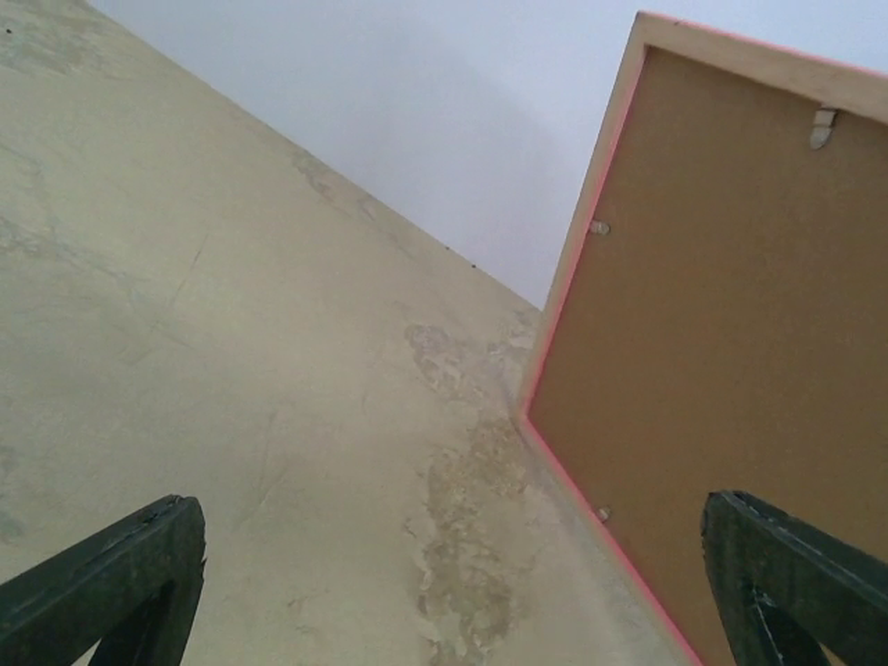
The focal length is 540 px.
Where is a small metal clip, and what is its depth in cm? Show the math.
Location: (824, 118)
Opposite edges: (817, 148), (827, 107)
Apparent span = sqrt((827 - 817)**2 + (148 - 107)**2) = 42 px
Physical span ~ 1.7 cm
Distance from the camera = focal length * physical span / apparent span = 540 * 1.7 / 42 = 21.9 cm
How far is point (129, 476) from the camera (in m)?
0.267
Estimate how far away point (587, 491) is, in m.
0.402
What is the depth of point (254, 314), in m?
0.381
